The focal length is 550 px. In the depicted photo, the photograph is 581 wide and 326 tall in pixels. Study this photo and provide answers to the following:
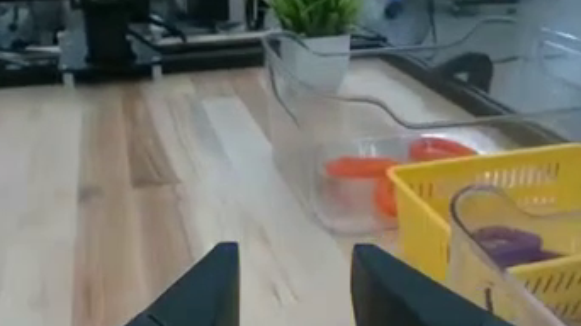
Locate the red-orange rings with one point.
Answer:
(354,168)

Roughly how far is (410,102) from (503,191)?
0.824 ft

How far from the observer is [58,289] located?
1.054 ft

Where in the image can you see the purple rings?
(520, 248)

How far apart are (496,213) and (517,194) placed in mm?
47

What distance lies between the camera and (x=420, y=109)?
0.60m

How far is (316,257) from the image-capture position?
361mm

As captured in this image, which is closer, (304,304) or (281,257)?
(304,304)

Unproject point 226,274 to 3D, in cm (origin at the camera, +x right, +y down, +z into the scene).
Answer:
(-1.0, 1.8, 8.9)

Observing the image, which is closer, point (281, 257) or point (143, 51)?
point (281, 257)

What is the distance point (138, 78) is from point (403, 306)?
0.64 metres

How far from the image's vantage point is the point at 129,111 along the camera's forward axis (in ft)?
1.88

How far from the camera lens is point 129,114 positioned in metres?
0.57

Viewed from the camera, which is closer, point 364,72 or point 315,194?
point 315,194

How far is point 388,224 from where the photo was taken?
15.66 inches

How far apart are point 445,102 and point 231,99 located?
235mm

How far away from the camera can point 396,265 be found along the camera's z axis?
0.10 m

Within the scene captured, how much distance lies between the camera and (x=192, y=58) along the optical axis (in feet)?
2.28

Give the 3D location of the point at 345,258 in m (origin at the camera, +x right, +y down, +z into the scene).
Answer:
(0.035, 0.062, 0.360)
